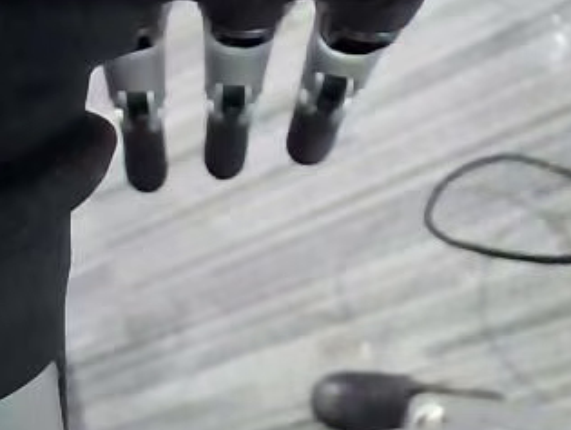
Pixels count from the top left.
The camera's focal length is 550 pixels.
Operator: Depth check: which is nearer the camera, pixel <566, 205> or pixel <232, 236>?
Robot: Pixel <566, 205>
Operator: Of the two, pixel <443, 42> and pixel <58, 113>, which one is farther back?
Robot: Pixel <443, 42>
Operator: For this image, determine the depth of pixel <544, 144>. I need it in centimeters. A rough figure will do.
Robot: 58cm
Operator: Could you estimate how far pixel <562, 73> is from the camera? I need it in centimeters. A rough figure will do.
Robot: 59cm
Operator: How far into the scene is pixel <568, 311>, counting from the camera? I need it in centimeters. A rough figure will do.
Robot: 54cm
